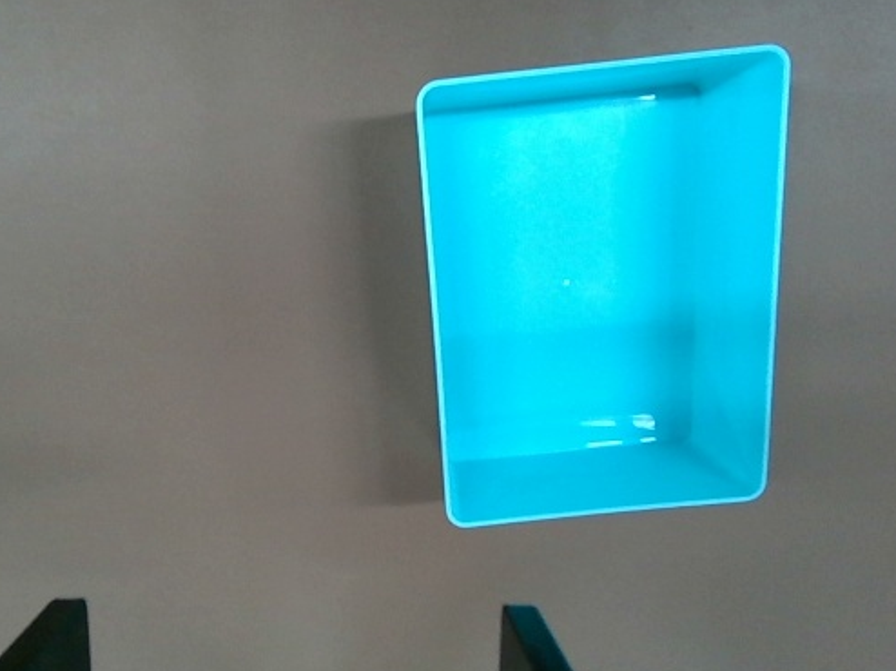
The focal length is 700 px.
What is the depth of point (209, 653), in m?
0.68
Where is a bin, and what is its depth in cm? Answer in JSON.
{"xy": [733, 289], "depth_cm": 53.1}
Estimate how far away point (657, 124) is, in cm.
55.1
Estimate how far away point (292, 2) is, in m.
0.53
